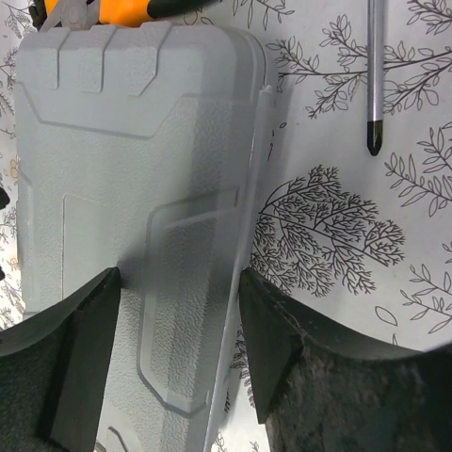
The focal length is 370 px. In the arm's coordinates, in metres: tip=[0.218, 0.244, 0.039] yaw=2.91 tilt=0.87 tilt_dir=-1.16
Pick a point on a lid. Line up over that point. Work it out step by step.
Lid: at (121, 160)
Going straight down, the gripper lands at: (179, 276)
Error right in the picture ≈ -0.015 m
Error up in the picture ≈ 0.047 m
Picture right, in the arm's axes = (cos(yaw), sin(yaw)) = (cos(2.91), sin(2.91)) = (-0.973, 0.230)
Picture up, in the arm's axes = (-sin(yaw), cos(yaw)) = (-0.230, -0.973)
Move = error right * picture right + error up * picture up = -0.015 * (-0.973, 0.230) + 0.047 * (-0.230, -0.973) = (0.004, -0.049) m
New position = tip + move = (0.218, 0.244) + (0.004, -0.049) = (0.222, 0.195) m
Distance to move = sqrt(0.004^2 + (-0.049)^2) = 0.049 m
Lined up before the move (within 0.02 m)? 0.049 >= 0.02, so no
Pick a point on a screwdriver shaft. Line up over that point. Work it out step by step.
Screwdriver shaft: at (373, 75)
Going straight down, the gripper lands at: (179, 276)
Error right in the picture ≈ 0.058 m
Error up in the picture ≈ 0.074 m
Picture right, in the arm's axes = (cos(yaw), sin(yaw)) = (cos(2.91), sin(2.91)) = (-0.973, 0.230)
Picture up, in the arm's axes = (-sin(yaw), cos(yaw)) = (-0.230, -0.973)
Move = error right * picture right + error up * picture up = 0.058 * (-0.973, 0.230) + 0.074 * (-0.230, -0.973) = (-0.073, -0.059) m
New position = tip + move = (0.218, 0.244) + (-0.073, -0.059) = (0.145, 0.185) m
Distance to move = sqrt((-0.073)^2 + (-0.059)^2) = 0.094 m
Lined up before the move (within 0.02 m)? 0.094 >= 0.02, so no
